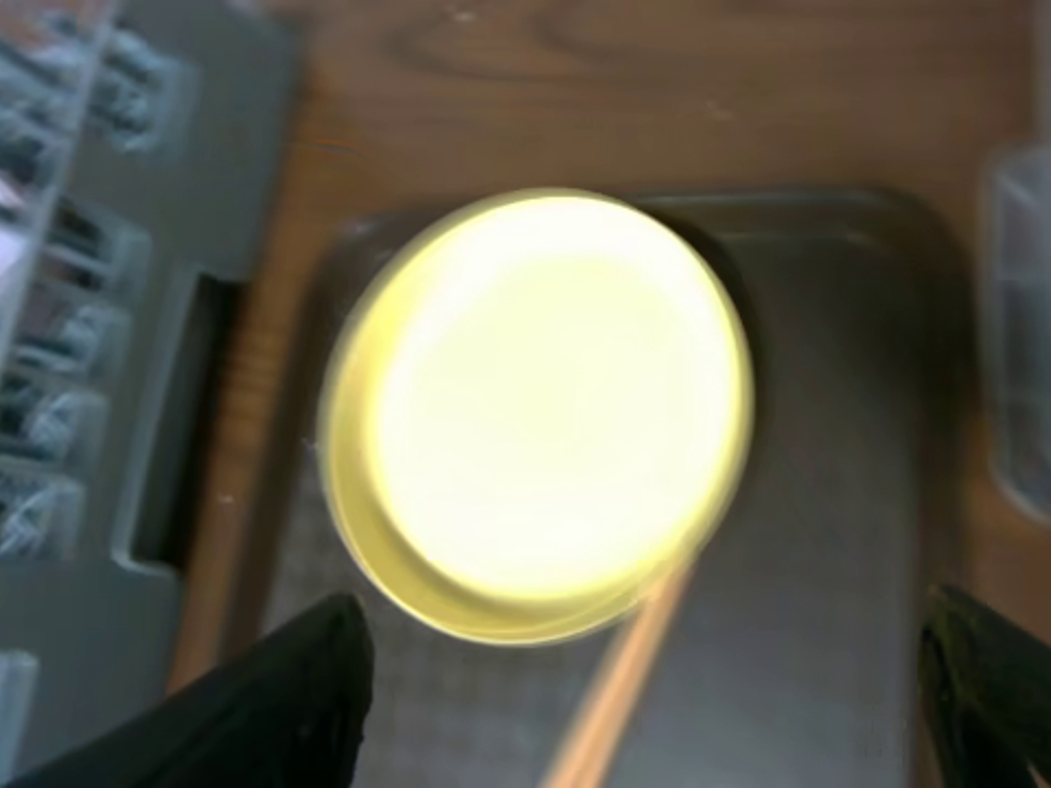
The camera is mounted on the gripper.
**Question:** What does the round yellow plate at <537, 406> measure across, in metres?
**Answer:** Roughly 0.185m

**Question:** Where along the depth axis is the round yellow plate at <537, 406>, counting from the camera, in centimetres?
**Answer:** Roughly 30.2cm

